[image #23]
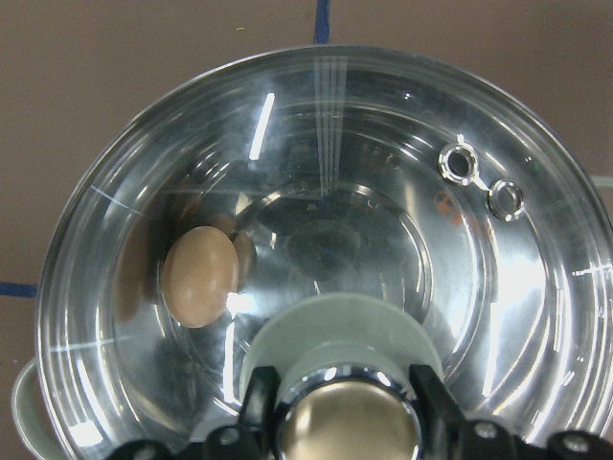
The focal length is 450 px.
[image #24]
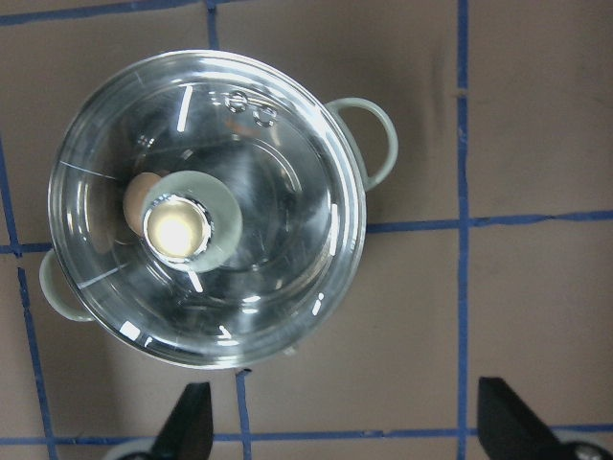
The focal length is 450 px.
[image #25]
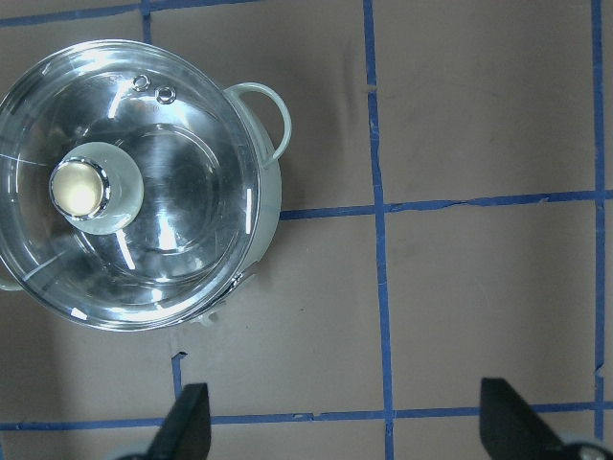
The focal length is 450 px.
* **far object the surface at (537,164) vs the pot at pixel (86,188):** The surface at (537,164)
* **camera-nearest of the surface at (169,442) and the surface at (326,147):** The surface at (169,442)
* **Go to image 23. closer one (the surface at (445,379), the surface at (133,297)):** The surface at (133,297)
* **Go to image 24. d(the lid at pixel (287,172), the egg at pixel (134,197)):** 135 millimetres
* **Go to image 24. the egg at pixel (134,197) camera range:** 387 millimetres
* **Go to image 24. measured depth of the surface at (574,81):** 425 millimetres
